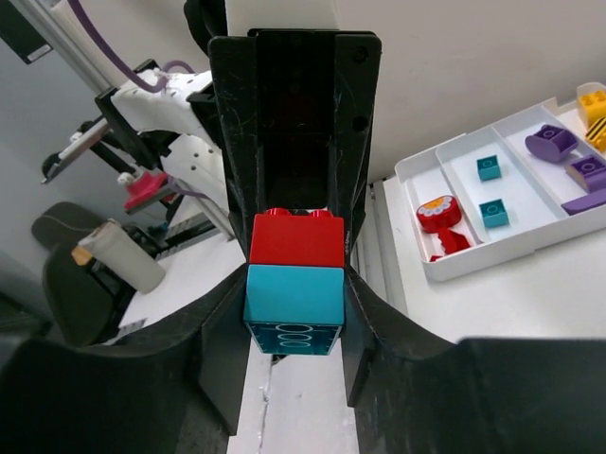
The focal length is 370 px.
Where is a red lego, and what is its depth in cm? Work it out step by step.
Pixel: (287, 238)
Edges: (253, 235), (344, 239)
Span in the image = sqrt((344 - 253)**2 + (239 - 235)**2) = 91 px
True span ~ 3.1 cm
Distance from the camera = focal length * true span / span in the image = 370 * 3.1 / 91 = 12.6 cm
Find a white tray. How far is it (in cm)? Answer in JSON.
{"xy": [533, 186], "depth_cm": 53.1}
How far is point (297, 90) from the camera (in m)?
0.194
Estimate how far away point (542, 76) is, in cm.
65.8
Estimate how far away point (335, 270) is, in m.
0.123
